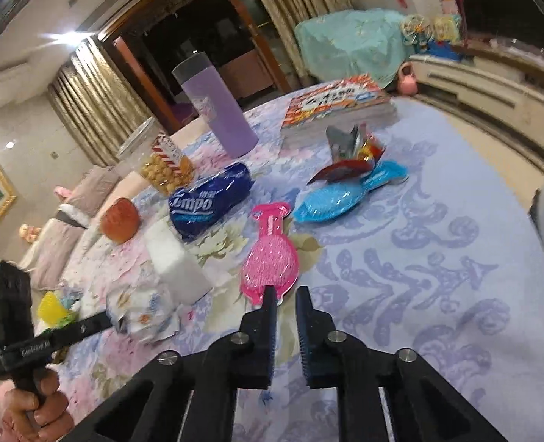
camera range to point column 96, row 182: 1.89 meters
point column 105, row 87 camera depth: 1.82 meters
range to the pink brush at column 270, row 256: 0.17 meters
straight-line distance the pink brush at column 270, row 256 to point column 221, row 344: 0.10 meters
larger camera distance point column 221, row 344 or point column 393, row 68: point column 393, row 68
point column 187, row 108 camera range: 3.08 meters
